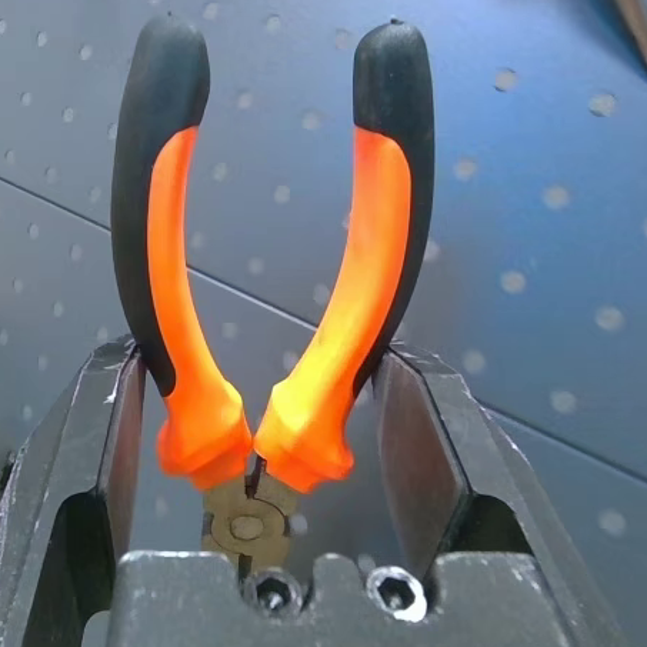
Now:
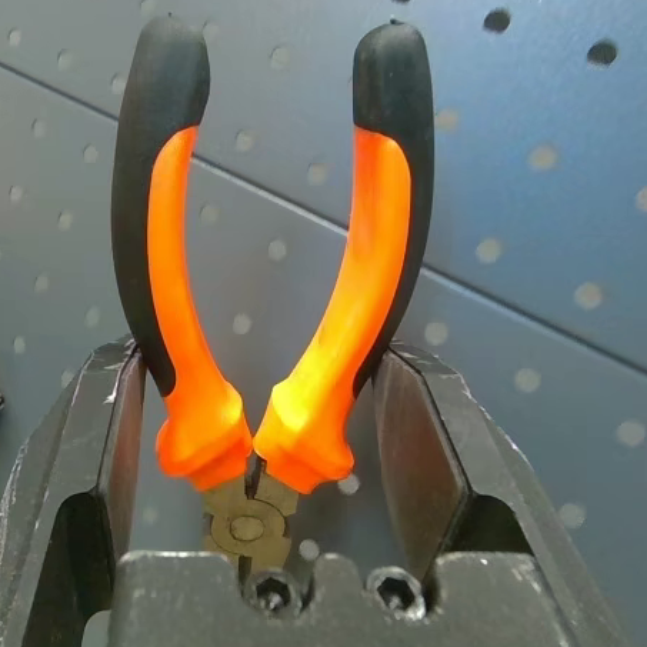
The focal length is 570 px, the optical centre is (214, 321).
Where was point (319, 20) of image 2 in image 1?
[248, 142]
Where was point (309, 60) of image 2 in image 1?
[243, 174]
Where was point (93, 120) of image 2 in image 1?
[78, 223]
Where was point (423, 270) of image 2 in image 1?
hidden
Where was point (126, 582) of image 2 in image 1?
on the gripper
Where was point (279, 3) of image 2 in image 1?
[216, 129]
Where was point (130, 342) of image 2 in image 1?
on the gripper
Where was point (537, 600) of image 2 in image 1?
on the gripper
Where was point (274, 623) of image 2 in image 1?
on the gripper
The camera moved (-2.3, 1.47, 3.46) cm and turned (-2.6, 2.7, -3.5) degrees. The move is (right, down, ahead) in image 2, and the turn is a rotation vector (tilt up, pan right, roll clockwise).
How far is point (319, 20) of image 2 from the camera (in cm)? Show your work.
Match in image 1: (248, 142)
Lens distortion: small
Without the rotation = (248, 142) rotated by (2.6, -2.7, 3.5) degrees = (233, 115)
Parallax in y = 115 − 20 = 95 px
Pixels from centre = 115 − 321 = -206 px
Depth = (focal length × move down − pixels from centre × move ahead) ÷ parallax = (570 × 1.47 − (-206) × 3.46) ÷ 95 = (837.9 − (-712.76)) ÷ 95 = 1550.66 ÷ 95 = 16.3 cm
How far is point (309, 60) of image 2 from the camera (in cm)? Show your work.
Match in image 1: (243, 174)
Lens distortion: small
Without the rotation = (243, 174) rotated by (2.6, -2.7, 3.5) degrees = (226, 148)
Parallax in y = 148 − 60 = 88 px
Pixels from centre = 148 − 321 = -173 px
Depth = (focal length × move down − pixels from centre × move ahead) ÷ parallax = (570 × 1.47 − (-173) × 3.46) ÷ 88 = (837.9 − (-598.58)) ÷ 88 = 1436.48 ÷ 88 = 16.3 cm
